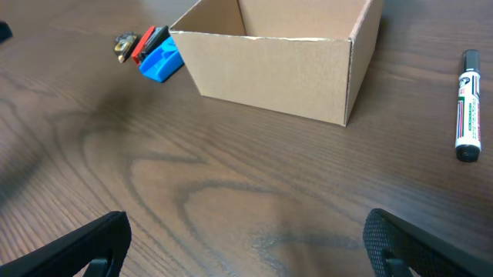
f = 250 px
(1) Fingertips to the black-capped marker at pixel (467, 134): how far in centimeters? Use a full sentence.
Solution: Measured from the fingertips, the black-capped marker at pixel (467, 134) is 21.7 cm away.
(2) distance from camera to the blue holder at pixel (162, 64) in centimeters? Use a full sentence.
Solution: From where the picture was taken, the blue holder at pixel (162, 64) is about 38.7 cm away.
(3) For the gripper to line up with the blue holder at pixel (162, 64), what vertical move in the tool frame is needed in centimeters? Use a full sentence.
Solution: On the wrist cam picture, the blue holder at pixel (162, 64) is away from where the fingers aim, vertically, by 1.4 cm up.
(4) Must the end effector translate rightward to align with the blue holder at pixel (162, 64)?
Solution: no
